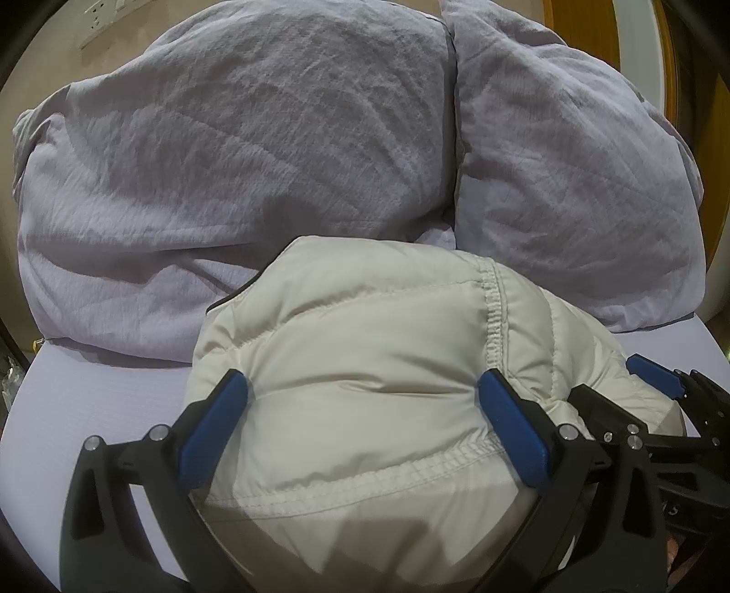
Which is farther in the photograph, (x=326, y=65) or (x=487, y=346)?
(x=326, y=65)

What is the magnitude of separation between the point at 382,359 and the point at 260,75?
7.37 inches

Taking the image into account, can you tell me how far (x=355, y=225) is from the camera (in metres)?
0.201

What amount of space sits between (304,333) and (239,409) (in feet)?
0.137

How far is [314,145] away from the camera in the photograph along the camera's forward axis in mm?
164

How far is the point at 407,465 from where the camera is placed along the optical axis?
0.286ft

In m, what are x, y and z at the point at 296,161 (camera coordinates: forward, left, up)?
(0.166, 0.044, 0.093)

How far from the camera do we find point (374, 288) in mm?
115

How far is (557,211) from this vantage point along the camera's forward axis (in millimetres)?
186

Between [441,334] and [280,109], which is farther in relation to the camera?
[280,109]

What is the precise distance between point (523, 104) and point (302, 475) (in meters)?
0.281

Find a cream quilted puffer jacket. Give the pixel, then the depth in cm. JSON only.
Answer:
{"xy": [365, 365], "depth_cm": 10.2}

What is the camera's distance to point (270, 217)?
18.3 cm

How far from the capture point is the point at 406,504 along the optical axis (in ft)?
0.256

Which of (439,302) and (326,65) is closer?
(439,302)

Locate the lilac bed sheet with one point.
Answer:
(105, 402)

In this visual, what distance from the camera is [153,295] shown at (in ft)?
0.649

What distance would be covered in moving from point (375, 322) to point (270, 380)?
0.051 metres

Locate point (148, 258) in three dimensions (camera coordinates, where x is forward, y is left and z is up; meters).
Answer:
(0.187, 0.184, 0.036)
